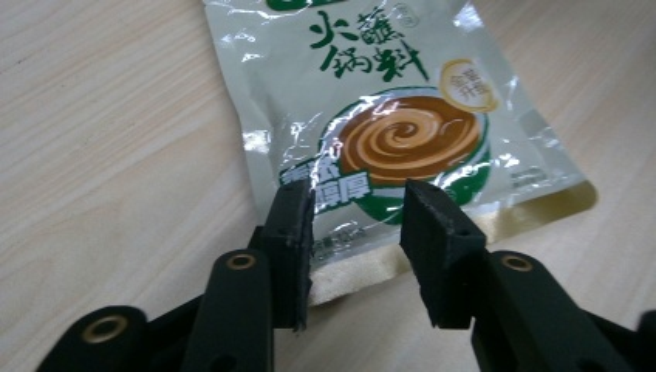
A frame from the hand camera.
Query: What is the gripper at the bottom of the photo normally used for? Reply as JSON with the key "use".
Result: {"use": "grasping and holding objects"}
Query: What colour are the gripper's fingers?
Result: Black
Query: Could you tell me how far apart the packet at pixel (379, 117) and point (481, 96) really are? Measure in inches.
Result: Around 1.8 inches
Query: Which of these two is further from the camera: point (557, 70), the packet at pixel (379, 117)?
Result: Point (557, 70)
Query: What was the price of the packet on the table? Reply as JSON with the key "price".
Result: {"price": "can't tell from the photo"}
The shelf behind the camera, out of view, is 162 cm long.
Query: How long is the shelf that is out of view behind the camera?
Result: The shelf behind the camera is 162 cm long.
